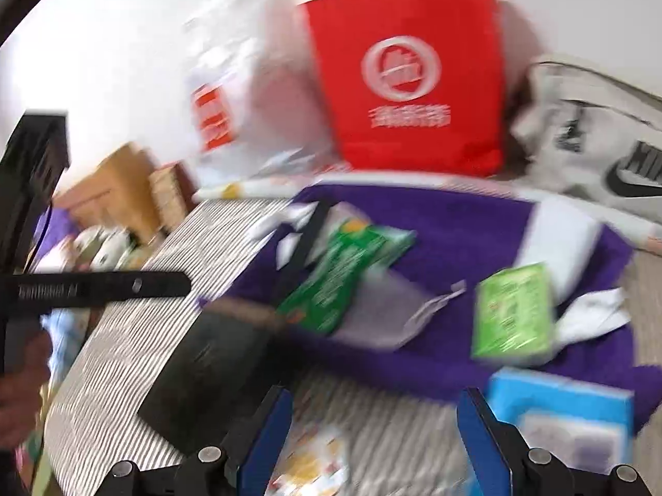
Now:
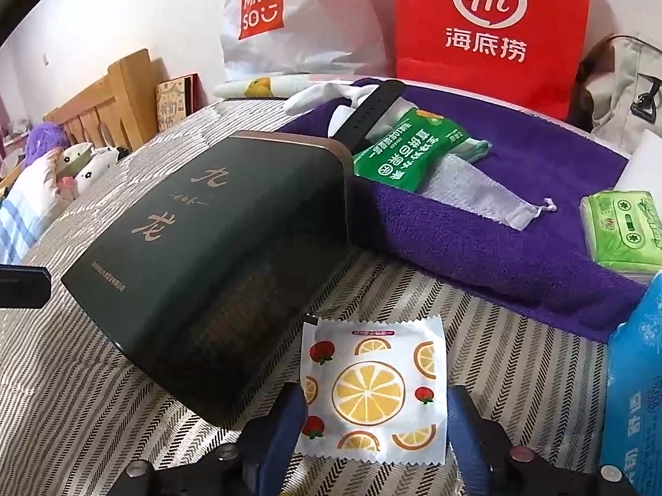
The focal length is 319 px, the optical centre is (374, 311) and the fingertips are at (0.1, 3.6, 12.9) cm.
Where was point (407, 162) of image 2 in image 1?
[334, 286]
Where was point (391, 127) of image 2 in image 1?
[323, 251]
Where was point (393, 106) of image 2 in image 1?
[325, 224]
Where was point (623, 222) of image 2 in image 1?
[505, 308]
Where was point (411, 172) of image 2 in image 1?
[340, 293]
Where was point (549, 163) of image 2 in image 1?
[469, 236]
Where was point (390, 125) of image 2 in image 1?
[323, 248]
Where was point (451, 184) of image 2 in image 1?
[367, 301]
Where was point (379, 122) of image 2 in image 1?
[314, 246]
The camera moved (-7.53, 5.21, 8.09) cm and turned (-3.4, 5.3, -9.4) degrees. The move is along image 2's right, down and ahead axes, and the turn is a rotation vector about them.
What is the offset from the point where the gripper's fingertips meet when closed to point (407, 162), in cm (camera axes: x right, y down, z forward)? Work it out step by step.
Same point in image 1: (334, 286)
Lens distortion: too large to triangulate
Estimated depth ≈ 19.1 cm
Right of the camera ≈ 2.2 cm
Down from the camera ≈ -9.7 cm
From the fingertips = (right, down, depth) - fingertips = (2.2, -9.7, 19.1) - (0.1, 3.6, 12.9) = (2.1, -13.3, 6.2) cm
Would the fingertips close on that exact spot? no
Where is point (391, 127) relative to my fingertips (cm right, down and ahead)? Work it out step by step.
Same point in image 1: (323, 251)
Lens distortion: too large to triangulate
Estimated depth ≈ 20.8 cm
Right of the camera ≈ 1.2 cm
Down from the camera ≈ -13.6 cm
From the fingertips = (right, down, depth) - fingertips = (1.2, -13.6, 20.8) - (0.1, 3.6, 12.9) = (1.1, -17.2, 7.9) cm
Would the fingertips close on that exact spot? no
